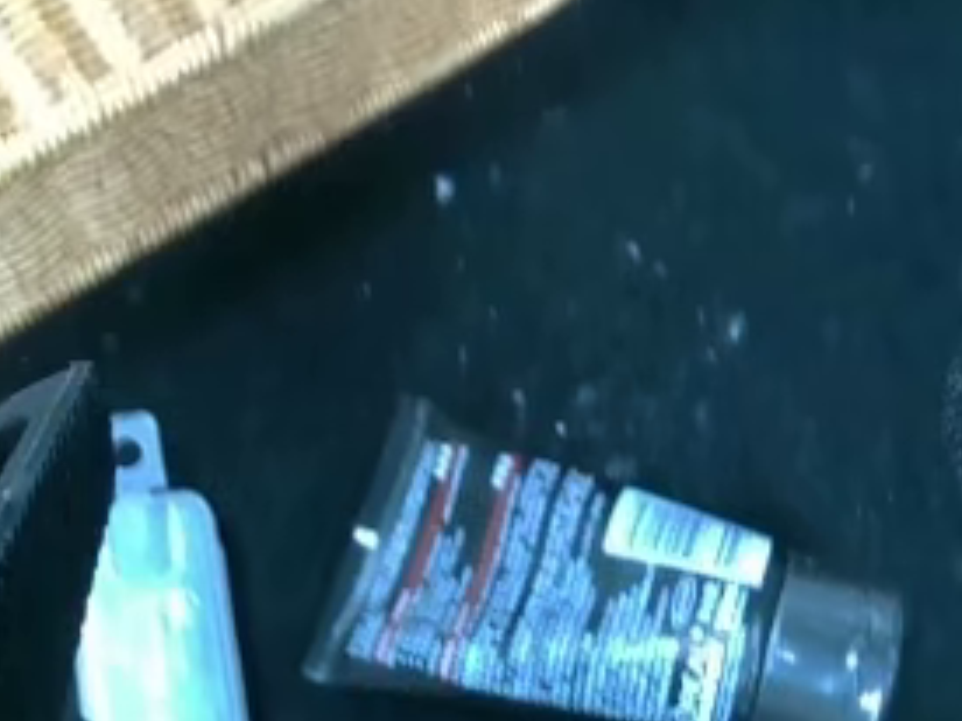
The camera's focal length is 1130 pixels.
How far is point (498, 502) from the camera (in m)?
0.275
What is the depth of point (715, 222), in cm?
32.5
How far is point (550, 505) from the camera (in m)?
0.269
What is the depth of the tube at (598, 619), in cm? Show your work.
True size: about 12.9 cm
Endpoints: (350, 534), (882, 717)
Size in pixels = sqrt((882 - 350)^2 + (717 - 534)^2) = 563 px
Distance from the camera = focal length * true size / size in pixels = 1130 * 12.9 / 563 = 25.9 cm
